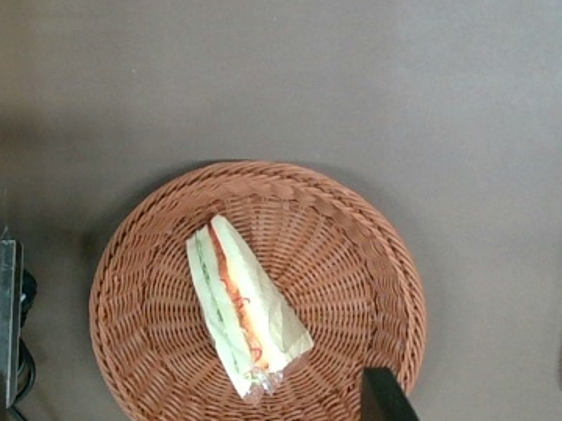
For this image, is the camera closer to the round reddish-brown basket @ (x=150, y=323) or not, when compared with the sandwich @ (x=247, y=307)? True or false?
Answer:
false
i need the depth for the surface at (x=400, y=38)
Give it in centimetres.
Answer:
52.4 centimeters
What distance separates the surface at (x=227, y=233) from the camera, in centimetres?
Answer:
51.9 centimeters
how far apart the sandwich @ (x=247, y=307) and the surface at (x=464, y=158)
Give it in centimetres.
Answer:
23.7 centimeters
